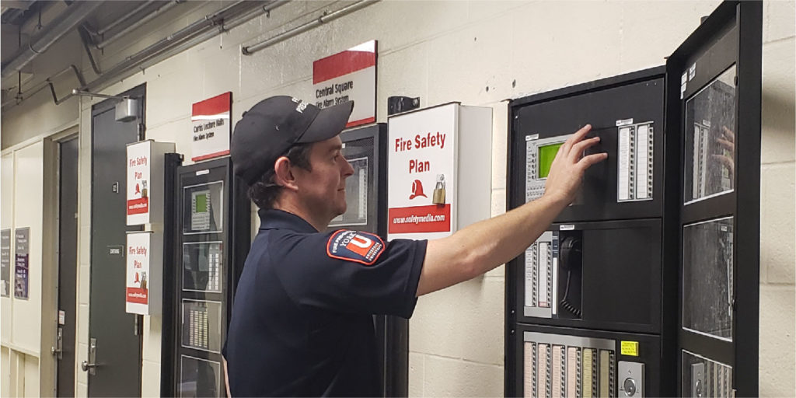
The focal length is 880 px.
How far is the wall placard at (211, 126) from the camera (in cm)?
398.4
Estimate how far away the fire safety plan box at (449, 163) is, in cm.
248.8
